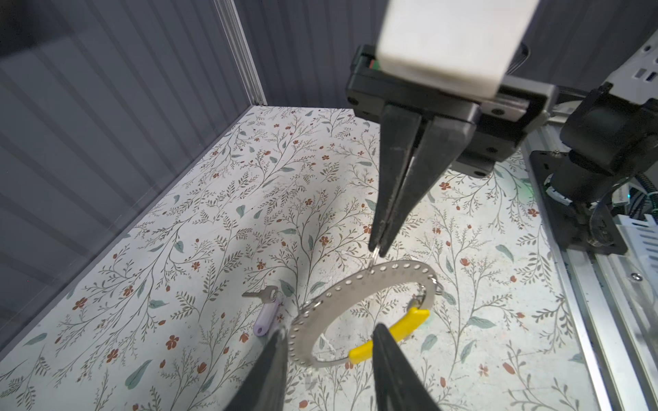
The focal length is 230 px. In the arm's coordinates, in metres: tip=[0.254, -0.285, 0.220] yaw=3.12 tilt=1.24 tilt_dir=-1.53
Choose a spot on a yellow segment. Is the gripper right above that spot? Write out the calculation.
Yellow segment: at (416, 315)
Going straight down, the gripper lands at: (361, 403)
Error right in the picture ≈ 0.054 m
Error up in the picture ≈ 0.037 m
Picture right, in the arm's axes = (cos(yaw), sin(yaw)) = (cos(3.12), sin(3.12)) = (-1.000, 0.022)
Picture up, in the arm's axes = (-sin(yaw), cos(yaw)) = (-0.022, -1.000)
Move = error right * picture right + error up * picture up = 0.054 * (-1.000, 0.022) + 0.037 * (-0.022, -1.000) = (-0.055, -0.036) m
Goal = tip + move = (0.254, -0.285) + (-0.055, -0.036) = (0.199, -0.321) m
Distance to move = sqrt((-0.055)^2 + (-0.036)^2) = 0.066 m
Lined up (within 0.02 m)? 0.066 >= 0.02, so no
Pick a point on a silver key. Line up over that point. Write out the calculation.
Silver key: at (266, 294)
Going straight down, the gripper lands at: (361, 403)
Error right in the picture ≈ -0.125 m
Error up in the picture ≈ 0.118 m
Picture right, in the arm's axes = (cos(yaw), sin(yaw)) = (cos(3.12), sin(3.12)) = (-1.000, 0.022)
Picture up, in the arm's axes = (-sin(yaw), cos(yaw)) = (-0.022, -1.000)
Move = error right * picture right + error up * picture up = -0.125 * (-1.000, 0.022) + 0.118 * (-0.022, -1.000) = (0.122, -0.121) m
Goal = tip + move = (0.254, -0.285) + (0.122, -0.121) = (0.376, -0.406) m
Distance to move = sqrt(0.122^2 + (-0.121)^2) = 0.172 m
Lined up to begin with (within 0.02 m)? 0.172 >= 0.02, so no
